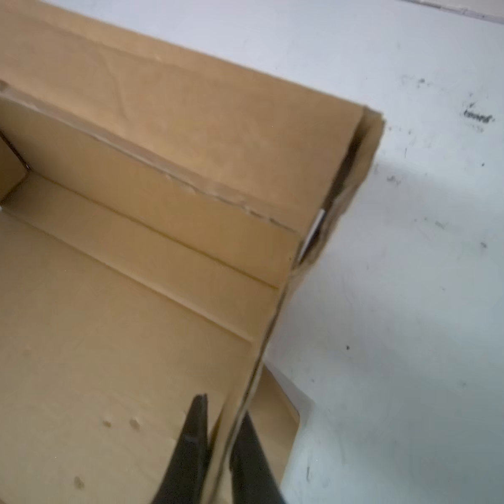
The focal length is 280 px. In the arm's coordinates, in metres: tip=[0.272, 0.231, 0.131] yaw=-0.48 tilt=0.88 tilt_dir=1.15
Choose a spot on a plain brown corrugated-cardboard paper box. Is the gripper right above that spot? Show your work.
Plain brown corrugated-cardboard paper box: at (39, 329)
Where the gripper would land: (226, 394)
Gap right in the image: about -0.143 m
Gap up in the image: about 0.043 m
Image right, in the arm's axes = (cos(yaw), sin(yaw)) = (cos(-0.48), sin(-0.48)) = (0.887, -0.462)
Image up, in the arm's axes = (-sin(yaw), cos(yaw)) = (0.462, 0.887)
Move = gap right * image right + gap up * image up = -0.143 * (0.887, -0.462) + 0.043 * (0.462, 0.887) = (-0.107, 0.104) m
Goal = tip + move = (0.272, 0.231) + (-0.107, 0.104) = (0.165, 0.335) m
Distance to move = sqrt((-0.107)^2 + 0.104^2) = 0.149 m
Lined up (within 0.02 m)? 0.149 >= 0.02, so no
